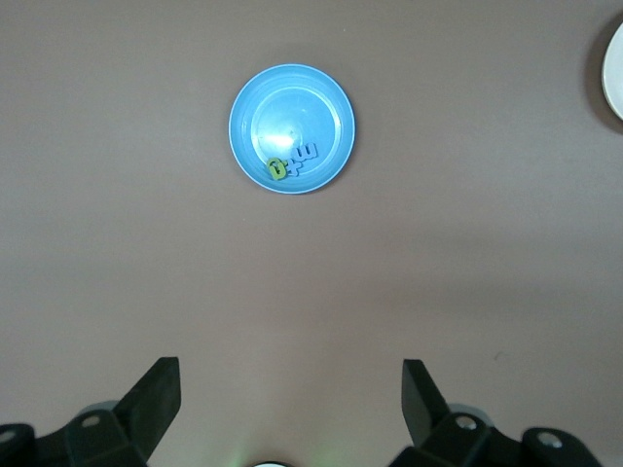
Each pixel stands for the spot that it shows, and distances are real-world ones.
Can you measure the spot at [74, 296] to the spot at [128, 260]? 129 mm
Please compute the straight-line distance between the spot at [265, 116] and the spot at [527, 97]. 414 mm
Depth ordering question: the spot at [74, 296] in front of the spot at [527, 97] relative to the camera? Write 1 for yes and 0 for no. 0
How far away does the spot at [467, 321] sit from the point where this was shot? 646 mm
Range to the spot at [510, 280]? 631 mm
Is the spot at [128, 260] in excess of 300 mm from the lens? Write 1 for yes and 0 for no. 1
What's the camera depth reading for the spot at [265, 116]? 610 mm
